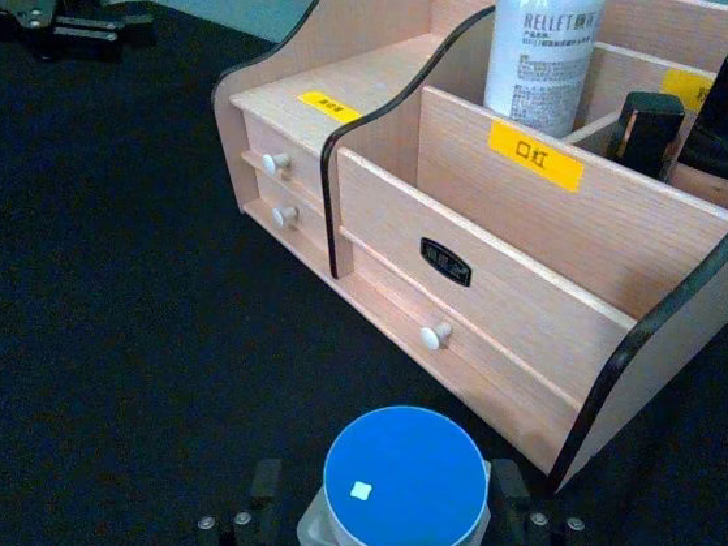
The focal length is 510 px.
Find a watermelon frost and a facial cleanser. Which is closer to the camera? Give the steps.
Watermelon frost: at (406, 476), depth ≈ 16.3 cm
Facial cleanser: at (546, 52), depth ≈ 21.3 cm
Comparison: 16.3 < 21.3
Closer: watermelon frost
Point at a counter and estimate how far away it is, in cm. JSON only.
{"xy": [106, 326], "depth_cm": 29.7}
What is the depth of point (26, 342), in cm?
29.0
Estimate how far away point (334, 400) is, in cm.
25.8
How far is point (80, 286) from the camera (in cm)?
32.2
